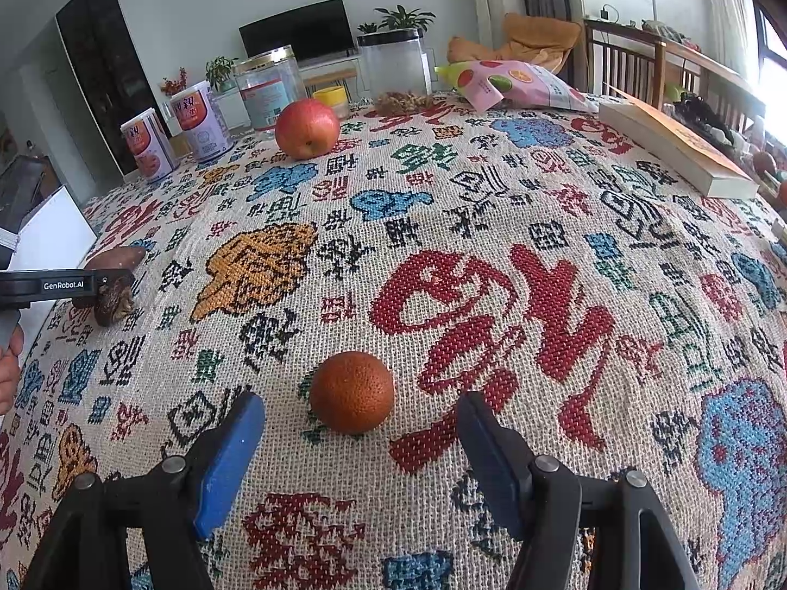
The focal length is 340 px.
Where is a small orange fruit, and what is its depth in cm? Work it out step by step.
Location: (351, 391)
Endpoints: (309, 392), (394, 392)
Apparent size = 394 − 309 = 85 px
True size ≈ 3.1 cm
Depth = focal length × true size / apparent size = 340 × 3.1 / 85 = 12.4 cm
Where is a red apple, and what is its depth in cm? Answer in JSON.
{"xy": [308, 126], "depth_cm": 28.6}
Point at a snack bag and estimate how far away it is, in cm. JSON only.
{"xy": [483, 82], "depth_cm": 31.1}
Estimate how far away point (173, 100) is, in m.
0.35
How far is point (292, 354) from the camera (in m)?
0.16
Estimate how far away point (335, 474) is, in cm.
11.7
